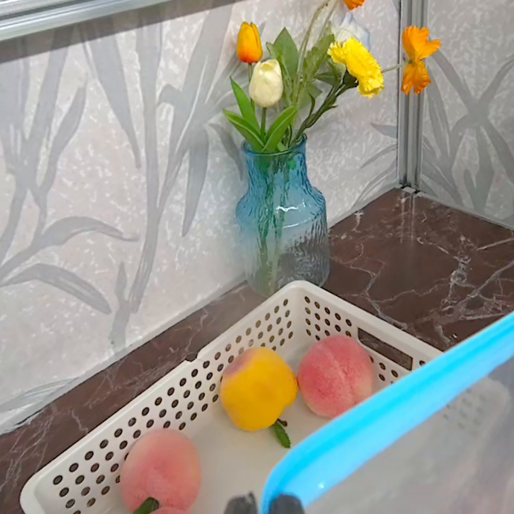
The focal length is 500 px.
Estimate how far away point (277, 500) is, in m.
0.09
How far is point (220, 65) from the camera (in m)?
0.66
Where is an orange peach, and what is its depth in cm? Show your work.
Position in the image: (161, 474)
Edge pixels: (122, 470), (200, 468)
Size in pixels = √((200 - 122)² + (470 - 468)²) = 78 px
Real size ≈ 6.7 cm
Distance from the camera = focal length × real size / size in pixels = 500 × 6.7 / 78 = 42.9 cm
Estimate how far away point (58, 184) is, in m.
0.56
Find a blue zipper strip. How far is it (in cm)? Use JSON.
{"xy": [354, 437], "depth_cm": 9.5}
